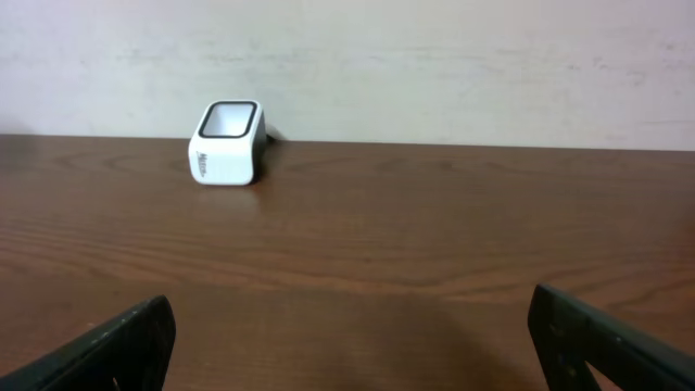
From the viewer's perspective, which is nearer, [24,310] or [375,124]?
[24,310]

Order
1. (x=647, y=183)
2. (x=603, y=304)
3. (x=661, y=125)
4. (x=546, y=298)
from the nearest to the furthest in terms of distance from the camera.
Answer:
(x=546, y=298) < (x=603, y=304) < (x=647, y=183) < (x=661, y=125)

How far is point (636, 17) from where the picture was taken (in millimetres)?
478

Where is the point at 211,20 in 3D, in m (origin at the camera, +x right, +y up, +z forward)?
(-0.206, 0.269, 0.541)

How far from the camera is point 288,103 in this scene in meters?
0.594

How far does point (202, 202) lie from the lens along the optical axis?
0.458m

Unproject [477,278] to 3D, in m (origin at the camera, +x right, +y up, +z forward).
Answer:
(0.126, -0.080, 0.334)

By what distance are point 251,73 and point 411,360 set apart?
0.492m

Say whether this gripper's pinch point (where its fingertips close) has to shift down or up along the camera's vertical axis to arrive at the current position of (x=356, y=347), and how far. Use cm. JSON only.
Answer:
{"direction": "down", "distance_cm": 8.5}

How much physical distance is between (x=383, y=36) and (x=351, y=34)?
49 millimetres

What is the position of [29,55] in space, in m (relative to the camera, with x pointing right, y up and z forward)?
(-0.540, 0.237, 0.601)

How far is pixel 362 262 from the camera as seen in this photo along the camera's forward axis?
35.6cm

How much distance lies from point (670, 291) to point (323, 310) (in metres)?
0.314

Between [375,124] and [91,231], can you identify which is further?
[375,124]

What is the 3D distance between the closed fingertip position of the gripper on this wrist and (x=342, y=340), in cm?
20.2

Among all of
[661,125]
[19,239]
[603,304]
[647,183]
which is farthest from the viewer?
[661,125]

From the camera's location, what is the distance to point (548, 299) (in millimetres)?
86

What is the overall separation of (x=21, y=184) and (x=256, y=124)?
0.355m

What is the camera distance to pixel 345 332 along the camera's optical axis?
28.5 centimetres

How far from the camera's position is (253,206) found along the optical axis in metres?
0.446

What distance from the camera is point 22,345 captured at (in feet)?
0.914

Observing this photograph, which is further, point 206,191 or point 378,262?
point 206,191

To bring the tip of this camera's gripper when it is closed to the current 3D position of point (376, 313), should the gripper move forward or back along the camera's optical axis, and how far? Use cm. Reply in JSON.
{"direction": "forward", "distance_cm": 20.7}

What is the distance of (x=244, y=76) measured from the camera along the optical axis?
579 mm

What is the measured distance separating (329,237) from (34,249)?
0.323 m

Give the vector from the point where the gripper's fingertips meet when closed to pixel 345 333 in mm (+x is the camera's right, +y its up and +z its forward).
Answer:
(1, -78, 189)

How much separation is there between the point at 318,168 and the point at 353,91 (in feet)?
0.474
